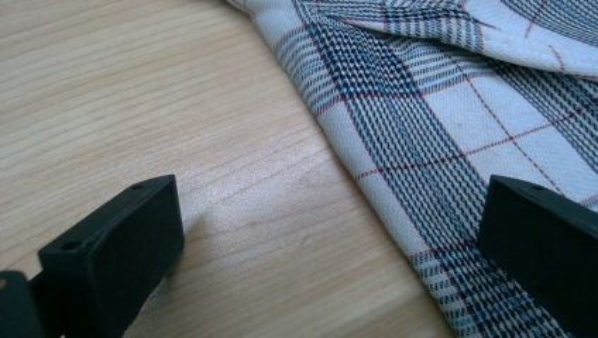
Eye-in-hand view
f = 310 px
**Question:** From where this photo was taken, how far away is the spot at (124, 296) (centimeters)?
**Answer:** About 6 cm.

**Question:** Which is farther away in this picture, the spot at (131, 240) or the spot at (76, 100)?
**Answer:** The spot at (76, 100).

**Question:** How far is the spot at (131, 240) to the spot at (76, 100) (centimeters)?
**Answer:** About 9 cm.

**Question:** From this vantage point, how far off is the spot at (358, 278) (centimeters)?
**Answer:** About 9 cm.

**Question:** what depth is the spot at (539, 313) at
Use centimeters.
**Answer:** About 8 cm.

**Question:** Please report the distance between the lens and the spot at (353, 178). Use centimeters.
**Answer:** About 11 cm.

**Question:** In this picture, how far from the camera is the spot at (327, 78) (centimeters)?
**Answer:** About 11 cm.

